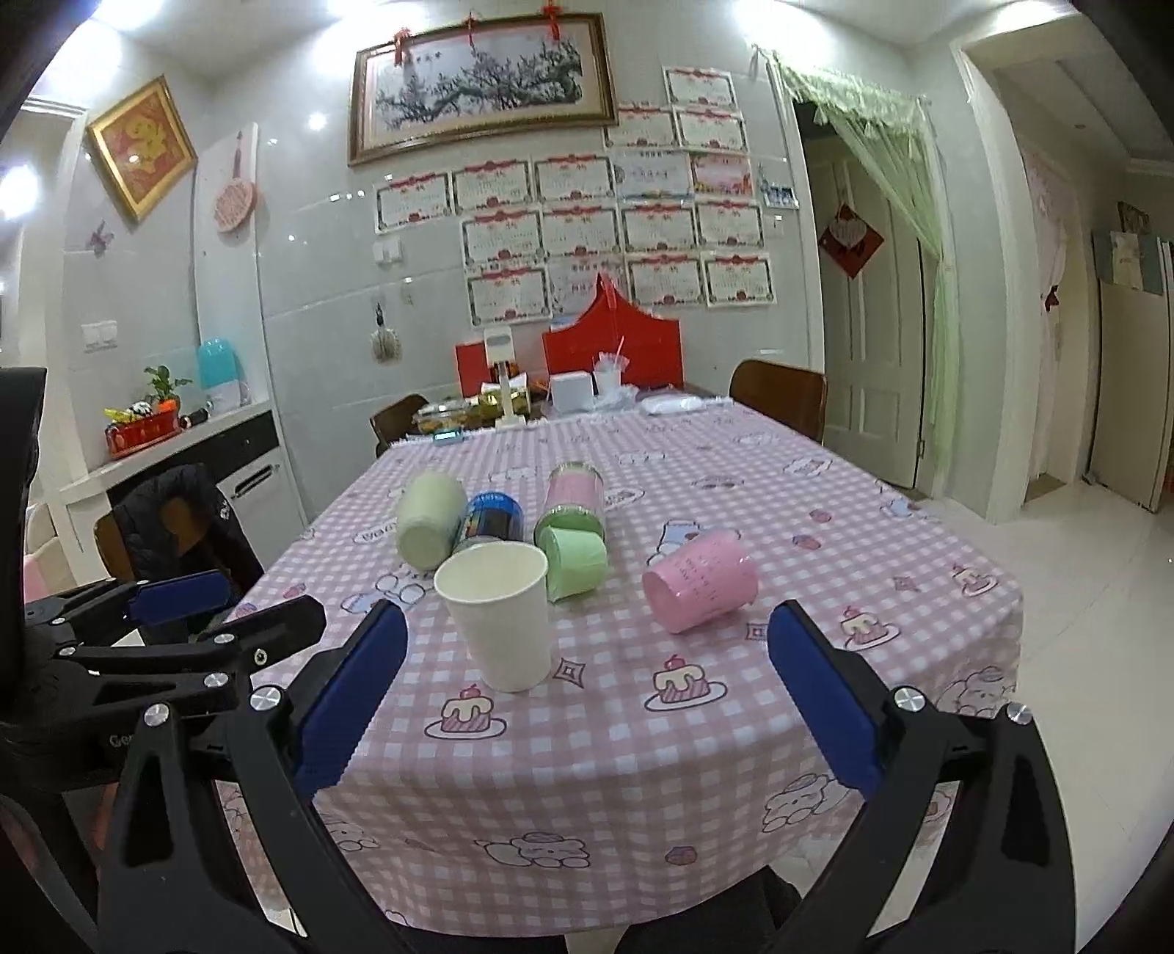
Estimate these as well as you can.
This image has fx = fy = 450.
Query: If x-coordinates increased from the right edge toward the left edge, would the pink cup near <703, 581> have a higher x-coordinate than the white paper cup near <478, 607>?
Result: no
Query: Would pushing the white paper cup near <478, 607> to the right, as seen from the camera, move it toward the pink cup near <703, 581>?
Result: yes
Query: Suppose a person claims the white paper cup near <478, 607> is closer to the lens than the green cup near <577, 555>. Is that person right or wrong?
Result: right
